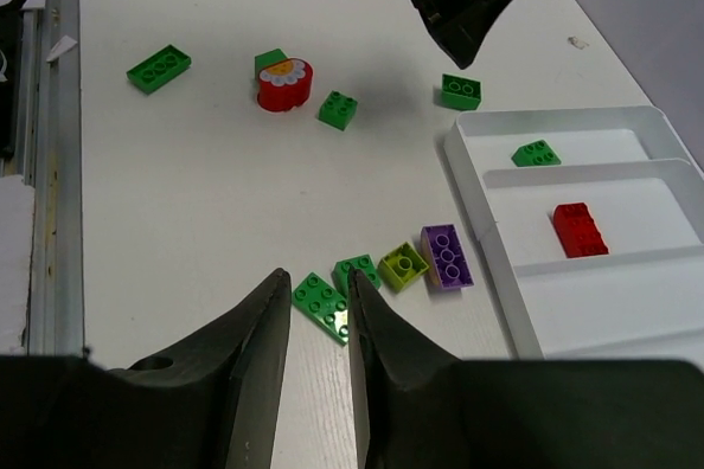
Q: Work out how far the red lego at (x=286, y=79) is from the camera's viewpoint. In mm, please. Answer in a sentence.
A: It's about 492 mm away.
Q: What is the remaining forward travel for the fingers to reach the green brick at (x=315, y=297), in mm? Tell me briefly.
A: About 126 mm, forward only.
Q: From fingertips to the green square at (x=402, y=265), what's the distance, in mm? Tell me briefly.
A: Something like 292 mm.
Q: Which way is the red lego at (x=286, y=79), left or right of the gripper jaws? Tell me briefly.
A: Left for the red lego at (x=286, y=79).
Q: Report fingertip-to-white tray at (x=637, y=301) range. In mm, please. Tell me briefly.
A: 435 mm.
